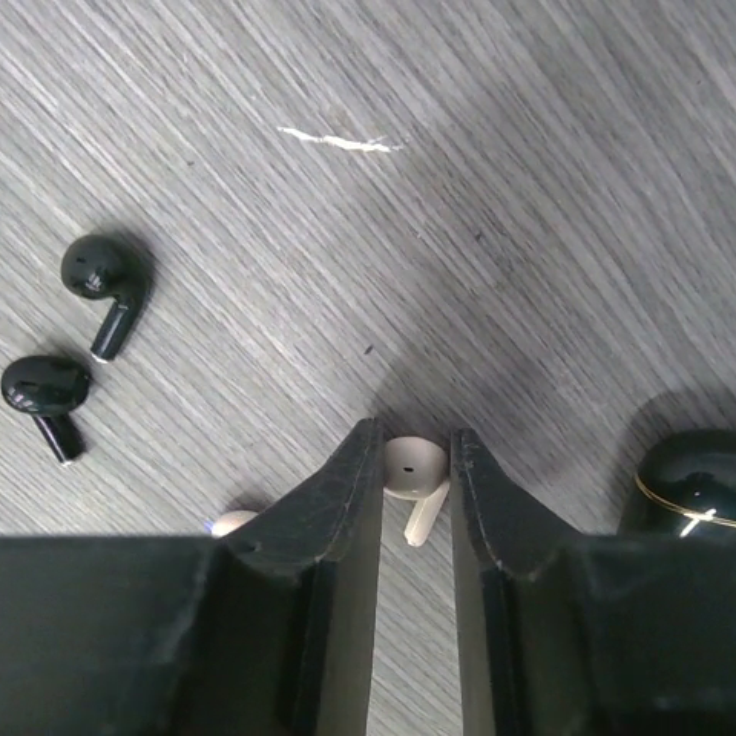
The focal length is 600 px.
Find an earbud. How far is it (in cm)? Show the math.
Location: (45, 387)
Opposite edges: (34, 419), (87, 372)
Span in pixels = √((87 - 34)² + (419 - 372)²) = 71 px
Actual span ≈ 1.6 cm
Distance from the camera = focal length · actual span / span in pixels = 600 · 1.6 / 71 = 13.5 cm
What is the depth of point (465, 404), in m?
0.148
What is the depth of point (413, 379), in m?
0.146
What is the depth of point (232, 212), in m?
0.135
